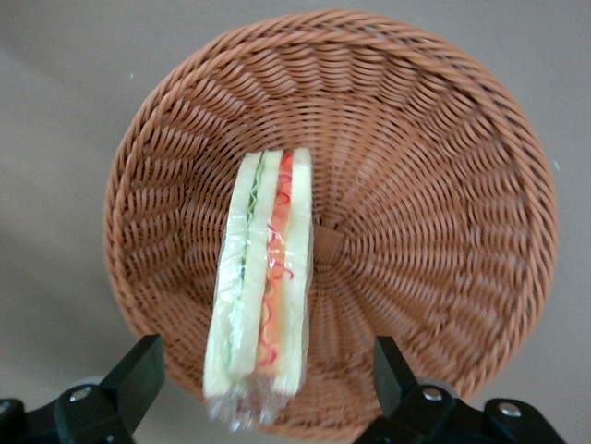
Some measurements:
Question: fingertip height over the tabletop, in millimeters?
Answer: The drop is 133 mm.

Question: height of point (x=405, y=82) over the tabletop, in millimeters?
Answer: It's 38 mm up.

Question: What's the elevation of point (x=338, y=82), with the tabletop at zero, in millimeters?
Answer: Its height is 22 mm.

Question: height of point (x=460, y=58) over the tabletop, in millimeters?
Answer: Its height is 57 mm.

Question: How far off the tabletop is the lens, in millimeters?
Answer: It's 275 mm up.

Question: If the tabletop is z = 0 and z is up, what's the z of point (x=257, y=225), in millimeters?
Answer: It's 73 mm up.

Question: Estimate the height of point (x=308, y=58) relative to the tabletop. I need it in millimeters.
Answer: It's 38 mm up.

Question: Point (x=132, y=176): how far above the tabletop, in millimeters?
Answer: Its height is 48 mm.

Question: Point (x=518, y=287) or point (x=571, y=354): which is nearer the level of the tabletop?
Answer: Point (x=571, y=354) is lower.

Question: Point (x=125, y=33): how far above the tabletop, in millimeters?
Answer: It's 0 mm up.

